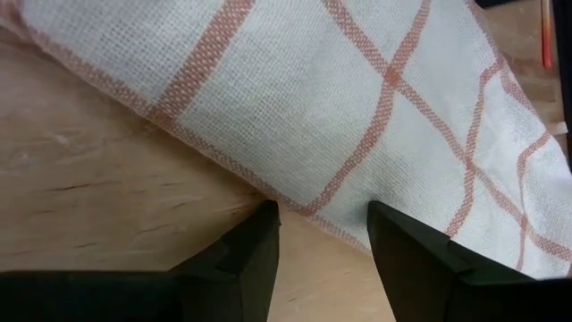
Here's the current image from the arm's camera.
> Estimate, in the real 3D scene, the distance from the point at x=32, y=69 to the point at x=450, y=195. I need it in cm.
14.5 centimetres
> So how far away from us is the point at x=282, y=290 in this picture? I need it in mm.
114 millimetres
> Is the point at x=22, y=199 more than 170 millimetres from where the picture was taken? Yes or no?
No
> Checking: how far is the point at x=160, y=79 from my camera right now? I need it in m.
0.071 metres
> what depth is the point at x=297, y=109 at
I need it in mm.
86 millimetres
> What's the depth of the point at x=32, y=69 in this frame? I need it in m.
0.072 metres
